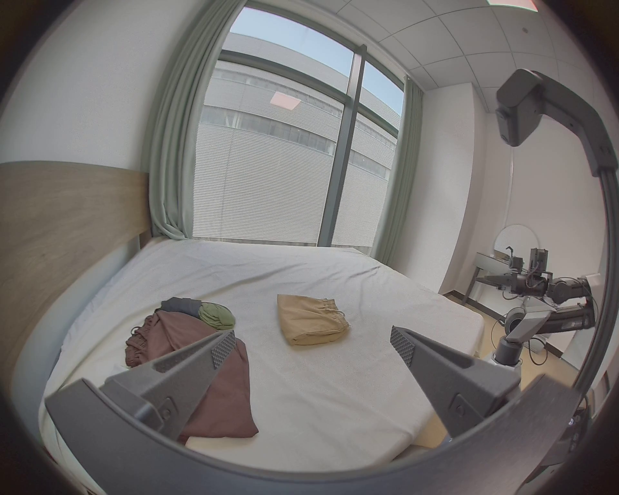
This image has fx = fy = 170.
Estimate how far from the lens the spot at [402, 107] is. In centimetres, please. ~162 cm.
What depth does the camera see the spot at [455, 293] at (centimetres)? ~198 cm.
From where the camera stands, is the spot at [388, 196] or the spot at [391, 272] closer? The spot at [391, 272].
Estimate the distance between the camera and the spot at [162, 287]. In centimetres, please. ~53 cm.
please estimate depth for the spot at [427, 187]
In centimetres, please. ~179 cm.
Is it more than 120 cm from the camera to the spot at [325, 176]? Yes.
